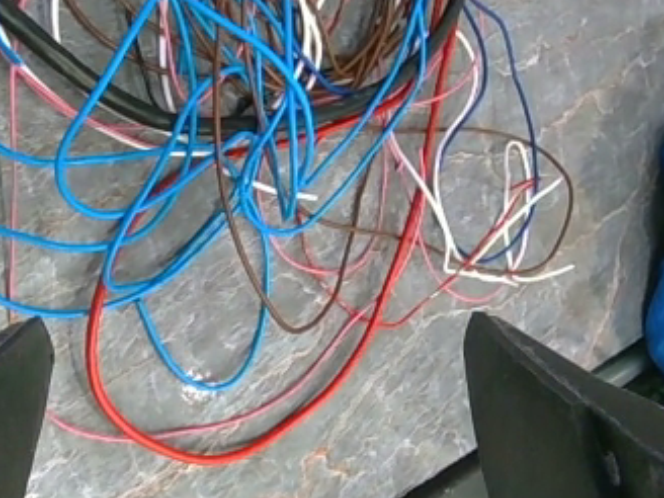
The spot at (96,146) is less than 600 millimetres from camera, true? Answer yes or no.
yes
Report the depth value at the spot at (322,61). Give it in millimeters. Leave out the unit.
289
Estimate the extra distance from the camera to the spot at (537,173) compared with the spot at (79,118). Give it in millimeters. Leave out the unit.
235
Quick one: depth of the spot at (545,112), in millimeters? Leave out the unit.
409
